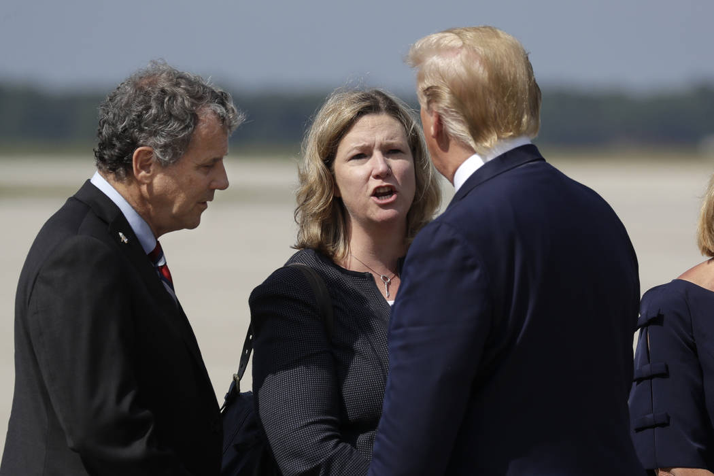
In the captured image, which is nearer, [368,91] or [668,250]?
[368,91]

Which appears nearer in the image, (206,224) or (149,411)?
(149,411)

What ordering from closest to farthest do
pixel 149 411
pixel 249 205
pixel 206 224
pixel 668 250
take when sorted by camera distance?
1. pixel 149 411
2. pixel 668 250
3. pixel 206 224
4. pixel 249 205

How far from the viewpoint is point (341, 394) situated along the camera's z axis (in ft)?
20.7

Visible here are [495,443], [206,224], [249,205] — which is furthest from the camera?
[249,205]

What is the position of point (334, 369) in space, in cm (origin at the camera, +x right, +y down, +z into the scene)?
(-8, 46, 636)

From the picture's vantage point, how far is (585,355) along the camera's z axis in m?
4.80

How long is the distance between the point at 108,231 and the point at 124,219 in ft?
0.76

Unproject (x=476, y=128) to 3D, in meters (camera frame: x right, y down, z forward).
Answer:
(0.32, -0.30, 4.91)

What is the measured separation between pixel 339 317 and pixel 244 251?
32190 millimetres

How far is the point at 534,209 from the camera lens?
4730 millimetres

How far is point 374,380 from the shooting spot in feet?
20.8

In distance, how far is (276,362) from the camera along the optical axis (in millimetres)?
6355

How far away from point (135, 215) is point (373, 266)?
54.7 inches

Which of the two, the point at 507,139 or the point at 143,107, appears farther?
the point at 143,107

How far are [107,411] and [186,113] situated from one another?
129cm

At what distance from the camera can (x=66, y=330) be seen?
5332mm

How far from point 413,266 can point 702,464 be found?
219 cm

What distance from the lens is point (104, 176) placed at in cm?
624

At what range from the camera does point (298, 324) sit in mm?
6414

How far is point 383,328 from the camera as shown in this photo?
21.9ft

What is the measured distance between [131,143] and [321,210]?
4.89ft

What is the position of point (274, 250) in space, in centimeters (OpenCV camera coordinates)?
(-174, 27, 3841)
